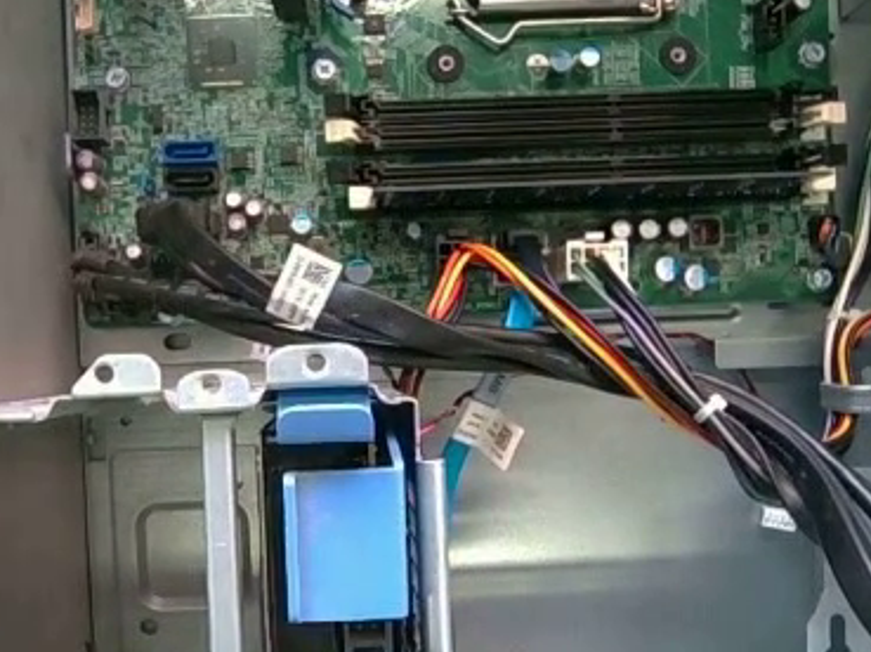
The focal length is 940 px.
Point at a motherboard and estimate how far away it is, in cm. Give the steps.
Position in the image: (378, 34)
Opposite edges: (71, 57), (829, 57)
Size in the image = 829 − 71 = 758 px
Real size ≈ 24.4 cm
Depth = focal length × real size / size in the image = 940 × 24.4 / 758 = 30.3 cm
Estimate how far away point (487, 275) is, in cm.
29.7
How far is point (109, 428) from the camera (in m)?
0.315
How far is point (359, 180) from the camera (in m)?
0.290
